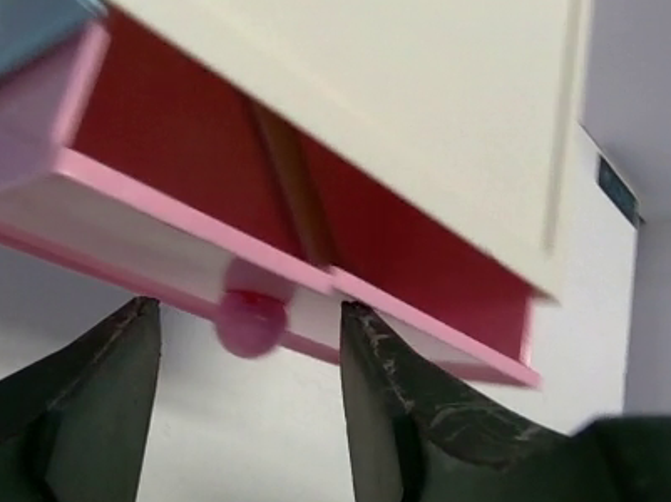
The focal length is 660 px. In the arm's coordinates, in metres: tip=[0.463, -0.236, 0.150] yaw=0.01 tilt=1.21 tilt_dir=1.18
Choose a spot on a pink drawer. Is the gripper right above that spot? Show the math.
Pink drawer: at (143, 231)
Spot straight below the gripper: (242, 313)
Error right in the picture ≈ -0.035 m
Error up in the picture ≈ 0.013 m
Picture right, in the arm's axes = (cos(yaw), sin(yaw)) = (cos(0.01), sin(0.01)) = (1.000, 0.010)
Picture up, in the arm's axes = (-sin(yaw), cos(yaw)) = (-0.010, 1.000)
Move = error right × picture right + error up × picture up = -0.035 × (1.000, 0.010) + 0.013 × (-0.010, 1.000) = (-0.035, 0.013) m
Goal = tip + move = (0.463, -0.236) + (-0.035, 0.013) = (0.428, -0.223) m
Length of the move = √((-0.035)² + 0.013²) = 0.037 m
Lined up (within 0.02 m)? 0.037 ≥ 0.02, so no
